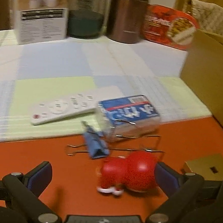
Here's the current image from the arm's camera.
[request] What length does the flat white remote near <73, 108> have? (in centimeters) Leave out the unit.
[reply] 14.3
[request] Let me know the depth of the flat white remote near <73, 108>. (in centimeters) Leave out the unit.
[reply] 26.8
